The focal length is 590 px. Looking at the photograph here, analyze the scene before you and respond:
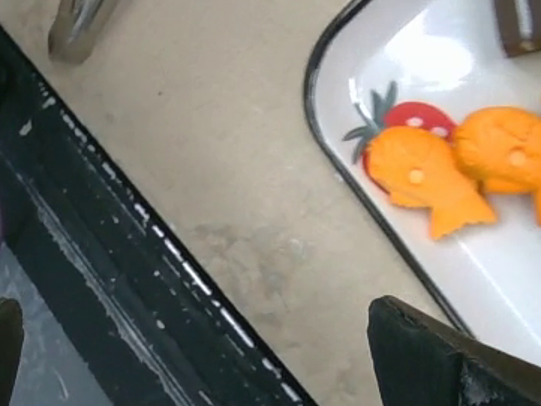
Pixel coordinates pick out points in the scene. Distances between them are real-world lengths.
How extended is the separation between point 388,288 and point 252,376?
9.5 cm

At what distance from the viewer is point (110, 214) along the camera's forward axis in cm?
38.1

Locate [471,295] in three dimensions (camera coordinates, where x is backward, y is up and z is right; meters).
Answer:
(-0.285, -0.044, 0.093)

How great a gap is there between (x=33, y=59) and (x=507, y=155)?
1.066ft

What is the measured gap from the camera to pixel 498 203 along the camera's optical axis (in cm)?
28.0

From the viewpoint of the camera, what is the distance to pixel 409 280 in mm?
298

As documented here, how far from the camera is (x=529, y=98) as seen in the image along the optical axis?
275 millimetres

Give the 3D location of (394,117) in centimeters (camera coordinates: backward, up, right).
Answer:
(-30.1, 4.1, 6.0)

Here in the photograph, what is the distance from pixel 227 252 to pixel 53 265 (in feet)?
0.459

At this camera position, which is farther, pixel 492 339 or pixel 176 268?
pixel 176 268

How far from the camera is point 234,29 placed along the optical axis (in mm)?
342

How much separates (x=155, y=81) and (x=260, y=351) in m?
0.177

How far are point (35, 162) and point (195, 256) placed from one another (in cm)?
15.2

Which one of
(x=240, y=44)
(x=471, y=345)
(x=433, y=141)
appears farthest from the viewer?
(x=240, y=44)

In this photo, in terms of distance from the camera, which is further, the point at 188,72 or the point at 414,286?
the point at 188,72

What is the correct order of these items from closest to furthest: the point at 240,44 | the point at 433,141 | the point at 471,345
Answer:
the point at 471,345
the point at 433,141
the point at 240,44

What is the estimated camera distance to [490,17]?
28.2 centimetres

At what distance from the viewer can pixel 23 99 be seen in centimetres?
41.9

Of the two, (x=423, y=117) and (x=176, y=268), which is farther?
(x=176, y=268)

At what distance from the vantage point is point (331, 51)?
31.6 centimetres

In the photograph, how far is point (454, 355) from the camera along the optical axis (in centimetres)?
10.4

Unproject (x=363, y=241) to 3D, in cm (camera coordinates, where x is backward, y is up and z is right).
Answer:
(-30.9, -2.0, 4.7)

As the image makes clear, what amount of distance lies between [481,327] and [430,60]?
0.419ft
